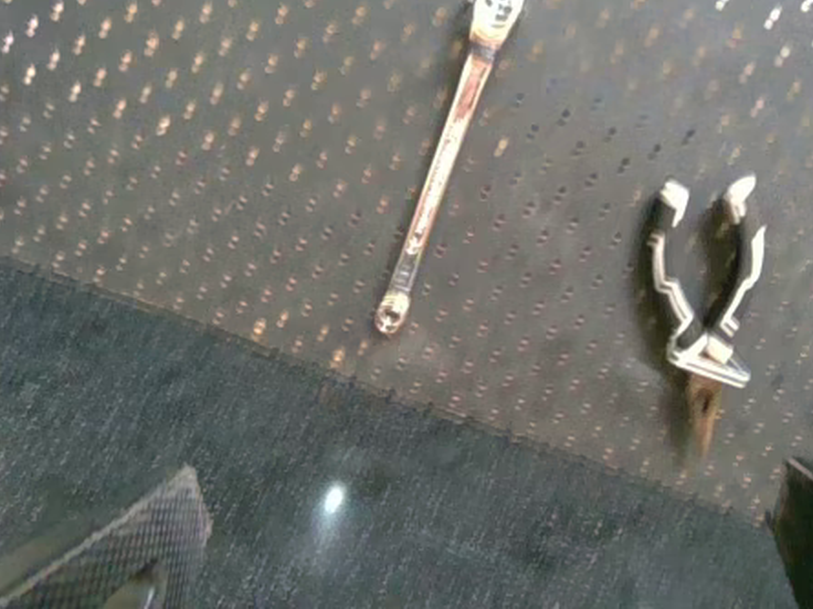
By my estimate, the slim silver wrench near (x=443, y=154) is 31.6cm from the camera.
The lateral correction needed for the slim silver wrench near (x=443, y=154) is to the left.
